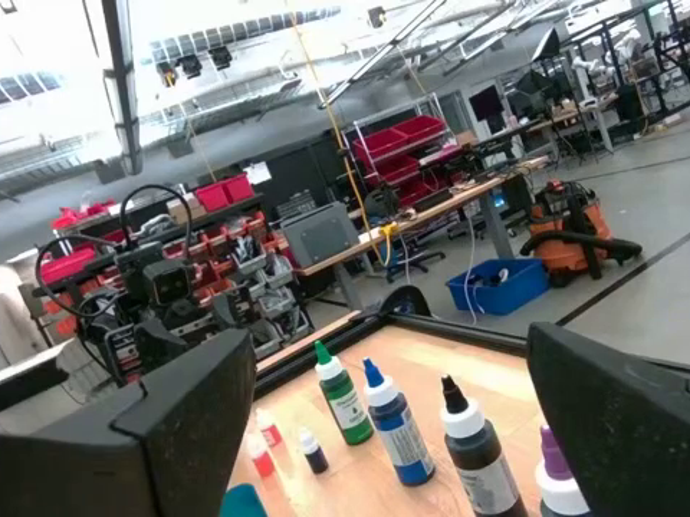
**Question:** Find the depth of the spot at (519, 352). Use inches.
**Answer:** 21.1 in

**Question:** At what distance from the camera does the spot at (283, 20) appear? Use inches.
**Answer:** 147.0 in

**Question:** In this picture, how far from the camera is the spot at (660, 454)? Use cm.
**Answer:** 6.7 cm

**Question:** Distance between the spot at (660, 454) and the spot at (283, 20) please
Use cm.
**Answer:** 418.1 cm

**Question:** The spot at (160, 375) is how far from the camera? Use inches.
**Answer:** 3.0 in

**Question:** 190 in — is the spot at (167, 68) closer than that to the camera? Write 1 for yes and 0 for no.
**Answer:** 1

